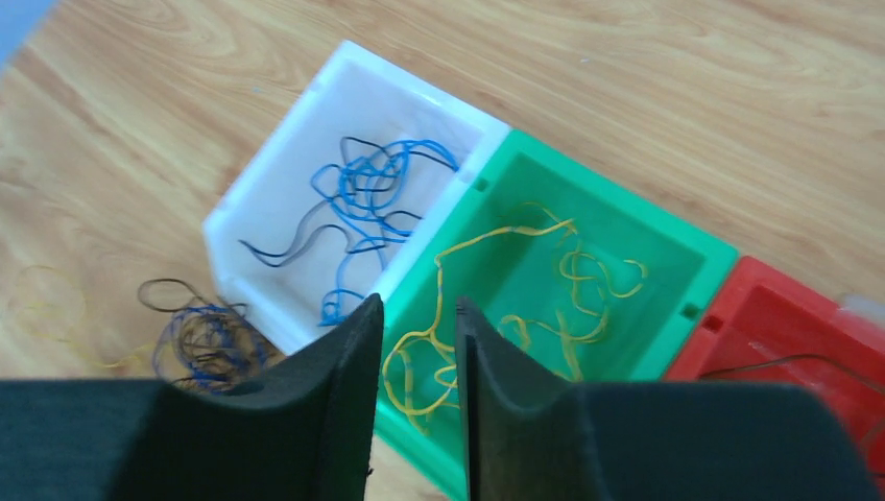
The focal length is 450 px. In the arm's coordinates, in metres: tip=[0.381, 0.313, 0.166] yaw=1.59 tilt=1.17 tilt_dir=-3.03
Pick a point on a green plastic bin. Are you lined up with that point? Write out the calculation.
Green plastic bin: pixel (502, 271)
Going straight down, the gripper lands at: (478, 342)
Gap right in the image ≈ 0.017 m
Gap up in the image ≈ 0.044 m
Image right, in the arm's axes = (cos(yaw), sin(yaw)) = (cos(1.59), sin(1.59)) = (-0.019, 1.000)
Image up, in the arm's axes = (-sin(yaw), cos(yaw)) = (-1.000, -0.019)
Move = gap right × image right + gap up × image up = 0.017 × (-0.019, 1.000) + 0.044 × (-1.000, -0.019) = (-0.044, 0.016) m
Target = tip + move = (0.381, 0.313) + (-0.044, 0.016) = (0.337, 0.329) m
Length of the move = √((-0.044)² + 0.016²) = 0.047 m
Lined up (within 0.02 m)? 0.047 ≥ 0.02, so no
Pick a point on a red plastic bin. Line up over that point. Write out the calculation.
Red plastic bin: pixel (769, 320)
Going straight down, the gripper lands at: (478, 342)
Gap right in the image ≈ 0.146 m
Gap up in the image ≈ 0.004 m
Image right, in the arm's axes = (cos(yaw), sin(yaw)) = (cos(1.59), sin(1.59)) = (-0.019, 1.000)
Image up, in the arm's axes = (-sin(yaw), cos(yaw)) = (-1.000, -0.019)
Move = gap right × image right + gap up × image up = 0.146 × (-0.019, 1.000) + 0.004 × (-1.000, -0.019) = (-0.007, 0.146) m
Target = tip + move = (0.381, 0.313) + (-0.007, 0.146) = (0.374, 0.459) m
Length of the move = √((-0.007)² + 0.146²) = 0.146 m
Lined up before the move (within 0.02 m)? 0.146 ≥ 0.02, so no
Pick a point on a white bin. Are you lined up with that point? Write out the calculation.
White bin: pixel (363, 99)
Going straight down, the gripper lands at: (478, 342)
Gap right in the image ≈ -0.063 m
Gap up in the image ≈ 0.149 m
Image right, in the arm's axes = (cos(yaw), sin(yaw)) = (cos(1.59), sin(1.59)) = (-0.019, 1.000)
Image up, in the arm's axes = (-sin(yaw), cos(yaw)) = (-1.000, -0.019)
Move = gap right × image right + gap up × image up = -0.063 × (-0.019, 1.000) + 0.149 × (-1.000, -0.019) = (-0.148, -0.066) m
Target = tip + move = (0.381, 0.313) + (-0.148, -0.066) = (0.233, 0.247) m
Length of the move = √((-0.148)² + (-0.066)²) = 0.162 m
Lined up (within 0.02 m)? 0.162 ≥ 0.02, so no
